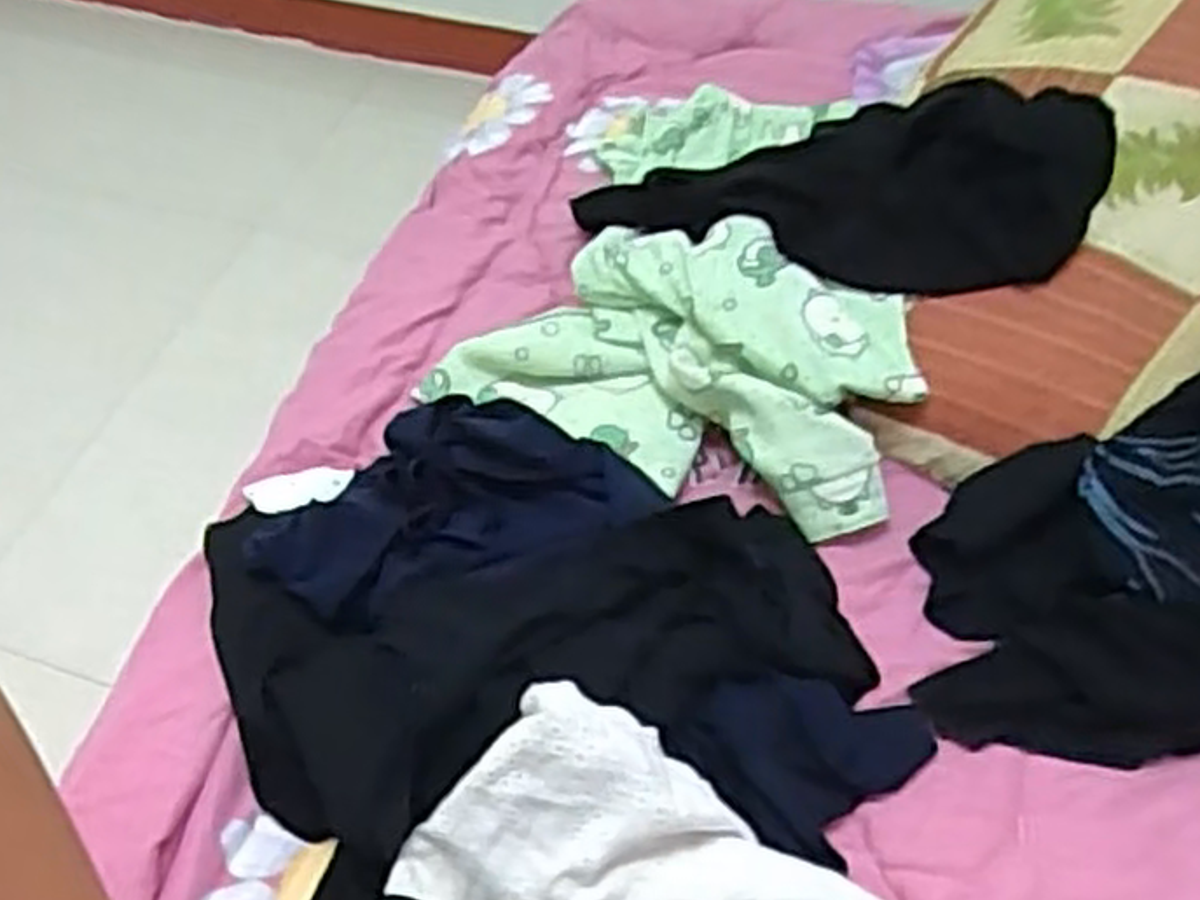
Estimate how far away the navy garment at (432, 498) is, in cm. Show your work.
Endpoints: (254, 573), (601, 444)
Actual size ≈ 24.7 cm
Apparent size = sqrt((601 - 254)^2 + (573 - 444)^2) = 370 px
Focal length ≈ 1250 px
Depth = focal length * actual size / apparent size = 1250 * 24.7 / 370 = 83.4 cm
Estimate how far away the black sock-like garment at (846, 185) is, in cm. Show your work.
Endpoints: (575, 224), (1117, 146)
Actual size ≈ 44.1 cm
Apparent size = sqrt((1117 - 575)^2 + (224 - 146)^2) = 548 px
Depth = focal length * actual size / apparent size = 1250 * 44.1 / 548 = 100.6 cm
